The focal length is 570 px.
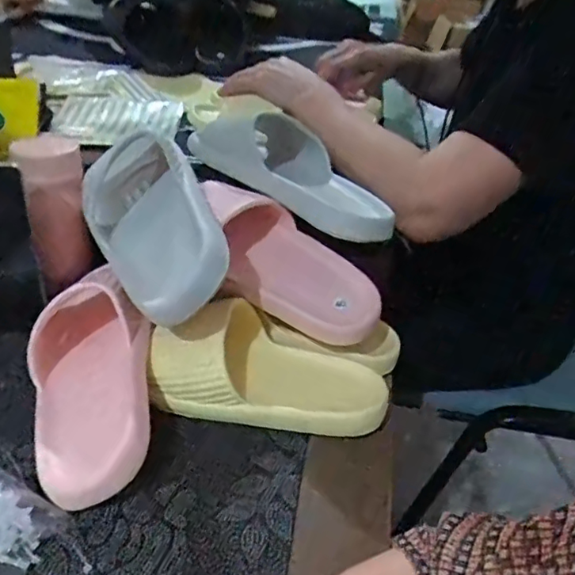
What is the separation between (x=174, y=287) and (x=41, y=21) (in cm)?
104.4

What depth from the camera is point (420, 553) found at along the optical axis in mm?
317

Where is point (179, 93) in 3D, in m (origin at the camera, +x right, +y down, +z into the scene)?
(-0.173, -0.311, 0.910)

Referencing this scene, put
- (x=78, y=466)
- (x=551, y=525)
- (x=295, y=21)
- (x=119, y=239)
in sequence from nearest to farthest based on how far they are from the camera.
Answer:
(x=551, y=525)
(x=78, y=466)
(x=119, y=239)
(x=295, y=21)

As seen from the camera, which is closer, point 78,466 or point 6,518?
point 6,518

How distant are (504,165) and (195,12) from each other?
84.7 cm

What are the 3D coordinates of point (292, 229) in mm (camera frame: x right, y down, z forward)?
(5, -58, 567)

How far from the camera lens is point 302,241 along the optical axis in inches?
22.15

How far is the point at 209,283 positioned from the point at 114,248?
5.10 inches

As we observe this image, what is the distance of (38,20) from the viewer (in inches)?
47.53

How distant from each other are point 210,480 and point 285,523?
6.6 cm

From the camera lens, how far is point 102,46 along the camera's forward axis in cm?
108.7

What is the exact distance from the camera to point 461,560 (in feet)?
0.989

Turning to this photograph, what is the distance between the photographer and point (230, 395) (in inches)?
18.11

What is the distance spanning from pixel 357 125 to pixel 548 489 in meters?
1.046

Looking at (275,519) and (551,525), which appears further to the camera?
(275,519)

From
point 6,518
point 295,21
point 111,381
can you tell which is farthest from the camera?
point 295,21

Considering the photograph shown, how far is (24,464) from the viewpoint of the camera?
422 millimetres

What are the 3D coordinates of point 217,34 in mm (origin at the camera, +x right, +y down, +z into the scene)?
(-147, -532, 1191)

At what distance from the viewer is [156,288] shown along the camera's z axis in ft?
1.452

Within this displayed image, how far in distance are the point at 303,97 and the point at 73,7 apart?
33.56 inches

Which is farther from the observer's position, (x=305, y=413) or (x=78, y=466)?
(x=305, y=413)

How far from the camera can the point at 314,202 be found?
1.655ft
